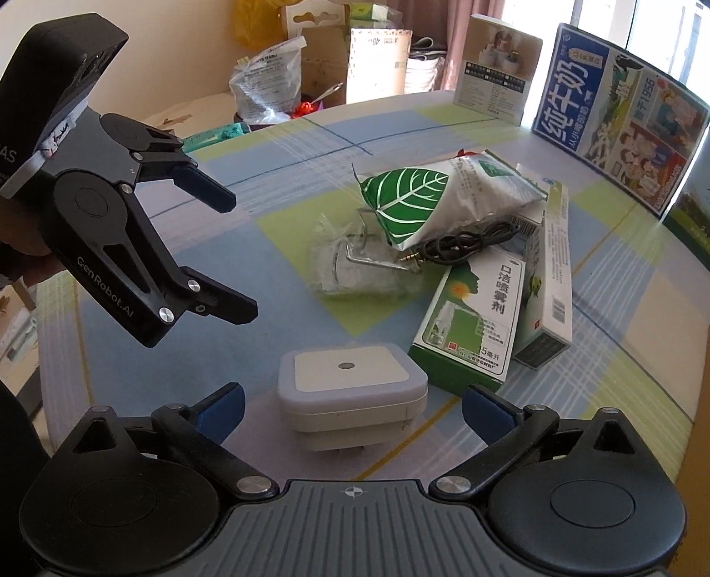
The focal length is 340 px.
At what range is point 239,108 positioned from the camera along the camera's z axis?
3.280ft

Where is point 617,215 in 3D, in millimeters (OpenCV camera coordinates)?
(360, -106, 358)

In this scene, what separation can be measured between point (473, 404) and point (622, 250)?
340mm

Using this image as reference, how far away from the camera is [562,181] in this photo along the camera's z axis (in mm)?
394

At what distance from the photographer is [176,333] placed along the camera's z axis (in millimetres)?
203

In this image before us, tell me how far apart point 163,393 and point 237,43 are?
67.25 inches

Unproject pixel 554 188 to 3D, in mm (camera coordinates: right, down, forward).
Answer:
(224, -115, 325)

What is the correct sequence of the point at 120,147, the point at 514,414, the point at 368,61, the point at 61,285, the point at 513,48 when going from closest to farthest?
the point at 514,414 < the point at 120,147 < the point at 61,285 < the point at 513,48 < the point at 368,61

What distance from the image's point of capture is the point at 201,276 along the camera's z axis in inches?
5.99

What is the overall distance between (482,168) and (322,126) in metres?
0.267

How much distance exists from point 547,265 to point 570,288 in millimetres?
24

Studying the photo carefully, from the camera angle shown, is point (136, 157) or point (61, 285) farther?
point (61, 285)

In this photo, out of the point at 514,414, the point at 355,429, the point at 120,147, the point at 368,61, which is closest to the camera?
the point at 514,414

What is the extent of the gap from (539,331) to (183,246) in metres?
0.273

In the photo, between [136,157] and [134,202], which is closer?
[134,202]

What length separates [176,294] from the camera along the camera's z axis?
137 mm

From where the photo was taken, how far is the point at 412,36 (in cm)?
111.2

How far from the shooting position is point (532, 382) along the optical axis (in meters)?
0.198

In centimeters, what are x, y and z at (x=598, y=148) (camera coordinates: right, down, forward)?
(39.6, -23.4, 41.7)

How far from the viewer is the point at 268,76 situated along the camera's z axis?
972 millimetres

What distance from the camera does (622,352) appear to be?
8.48 inches

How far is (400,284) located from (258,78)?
1.086 meters

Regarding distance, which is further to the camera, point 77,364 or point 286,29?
point 286,29
